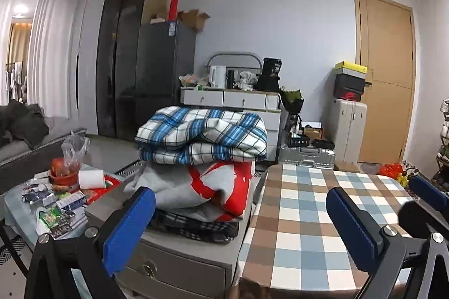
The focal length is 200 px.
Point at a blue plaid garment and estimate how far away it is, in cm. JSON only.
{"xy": [185, 136], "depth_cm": 29.7}
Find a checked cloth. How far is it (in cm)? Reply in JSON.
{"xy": [293, 257], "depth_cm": 33.0}
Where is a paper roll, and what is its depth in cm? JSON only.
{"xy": [90, 179], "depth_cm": 49.7}
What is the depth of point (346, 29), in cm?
167.6
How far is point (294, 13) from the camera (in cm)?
174.4
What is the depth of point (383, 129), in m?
1.844
